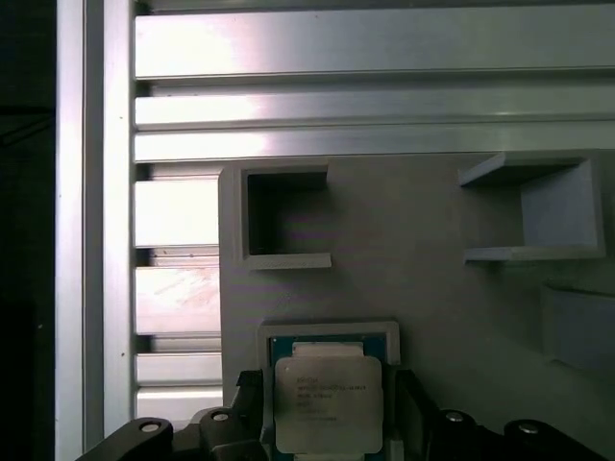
Question: Kindly provide the distance between the grey plastic tray @ <432, 279> and the surface at <374, 108>.
Answer: approx. 8.4 cm

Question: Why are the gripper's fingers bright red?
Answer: They aren't red; the gripper's fingers are black.

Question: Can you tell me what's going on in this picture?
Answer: A black gripper is positioned around a computer processor sitting in a square holder on a grey fixture, which rests on a ridged metal surface.

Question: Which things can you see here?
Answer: A computer processor, a grey fixture with raised holders, black gripper fingers and silver metal rails.

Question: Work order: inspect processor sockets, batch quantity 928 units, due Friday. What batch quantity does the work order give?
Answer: 928 units

Question: Please report the distance between the lens and the surface at <374, 108>.
Answer: approx. 17.9 cm

Question: Please report the distance between the lens and the grey plastic tray @ <432, 279>.
Answer: approx. 16.8 cm

